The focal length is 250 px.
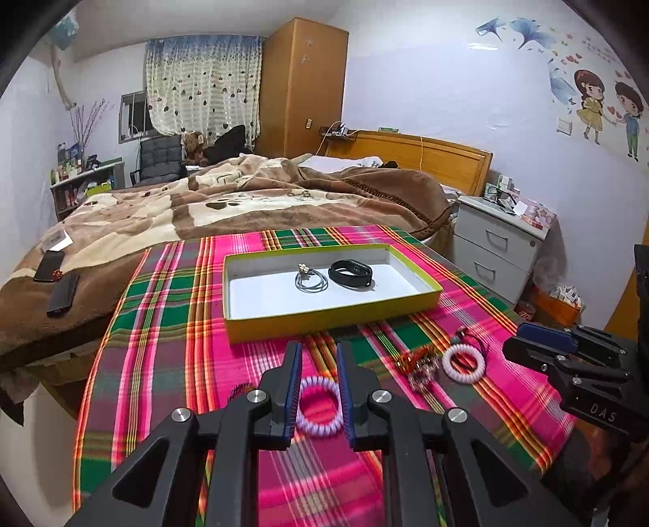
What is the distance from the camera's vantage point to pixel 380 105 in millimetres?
1546

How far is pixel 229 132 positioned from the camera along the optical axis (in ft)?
6.982

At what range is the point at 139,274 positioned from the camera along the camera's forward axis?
33.7 centimetres

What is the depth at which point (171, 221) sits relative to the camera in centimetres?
69.8

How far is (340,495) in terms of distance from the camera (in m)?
0.128

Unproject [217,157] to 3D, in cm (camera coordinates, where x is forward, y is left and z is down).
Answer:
(202.0, 99.8, -121.4)

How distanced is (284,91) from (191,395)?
2284mm

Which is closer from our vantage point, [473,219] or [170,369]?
[170,369]

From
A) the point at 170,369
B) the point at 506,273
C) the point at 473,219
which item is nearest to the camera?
the point at 170,369

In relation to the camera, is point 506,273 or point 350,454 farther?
point 506,273

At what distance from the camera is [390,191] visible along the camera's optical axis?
101.8cm

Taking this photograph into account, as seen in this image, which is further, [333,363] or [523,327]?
[333,363]

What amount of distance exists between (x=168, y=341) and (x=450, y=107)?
1.746m

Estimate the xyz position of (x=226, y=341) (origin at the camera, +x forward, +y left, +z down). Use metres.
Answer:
(0.249, 0.101, 0.062)

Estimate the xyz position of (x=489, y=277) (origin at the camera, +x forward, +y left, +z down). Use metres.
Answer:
(0.848, -0.683, -0.026)

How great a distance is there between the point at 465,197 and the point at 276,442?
1096 mm

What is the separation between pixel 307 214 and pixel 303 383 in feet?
2.295

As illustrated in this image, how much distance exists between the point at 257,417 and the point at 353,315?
218mm

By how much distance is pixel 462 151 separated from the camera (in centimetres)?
110.4

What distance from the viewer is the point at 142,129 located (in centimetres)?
166.0

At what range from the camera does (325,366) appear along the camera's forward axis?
0.772 ft

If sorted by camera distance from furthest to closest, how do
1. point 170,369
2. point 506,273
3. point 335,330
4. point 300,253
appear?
1. point 506,273
2. point 300,253
3. point 335,330
4. point 170,369

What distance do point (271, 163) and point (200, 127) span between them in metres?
1.432
